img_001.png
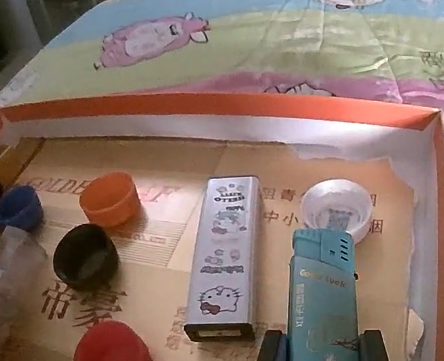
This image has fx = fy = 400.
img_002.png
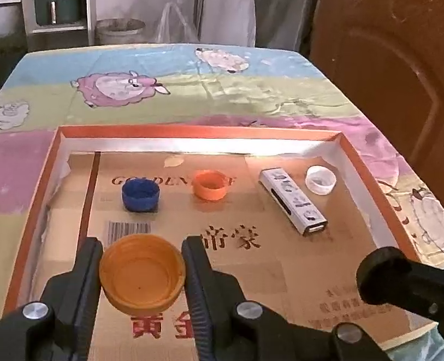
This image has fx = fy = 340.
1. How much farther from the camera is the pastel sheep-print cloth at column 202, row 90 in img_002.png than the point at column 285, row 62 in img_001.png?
16.4 cm
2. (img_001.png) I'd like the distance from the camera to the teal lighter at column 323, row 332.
11.4 cm
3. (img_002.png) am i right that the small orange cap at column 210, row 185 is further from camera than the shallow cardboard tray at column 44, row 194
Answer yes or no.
yes
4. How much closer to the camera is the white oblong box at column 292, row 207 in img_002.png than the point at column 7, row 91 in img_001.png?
10.7 cm
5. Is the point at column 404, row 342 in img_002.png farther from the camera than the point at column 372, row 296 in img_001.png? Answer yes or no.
yes
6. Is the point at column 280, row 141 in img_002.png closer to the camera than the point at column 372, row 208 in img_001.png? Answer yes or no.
no
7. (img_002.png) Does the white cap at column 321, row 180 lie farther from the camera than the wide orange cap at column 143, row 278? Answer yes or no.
yes
